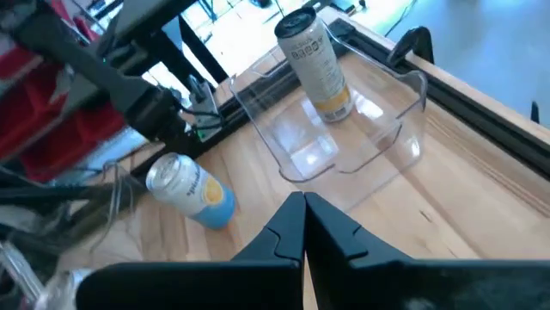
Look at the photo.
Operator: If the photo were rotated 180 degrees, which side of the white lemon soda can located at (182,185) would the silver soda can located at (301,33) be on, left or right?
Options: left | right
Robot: left
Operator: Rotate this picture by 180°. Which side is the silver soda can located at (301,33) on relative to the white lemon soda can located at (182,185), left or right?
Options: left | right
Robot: left
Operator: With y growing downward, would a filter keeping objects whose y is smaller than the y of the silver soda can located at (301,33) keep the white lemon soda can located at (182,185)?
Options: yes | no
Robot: no
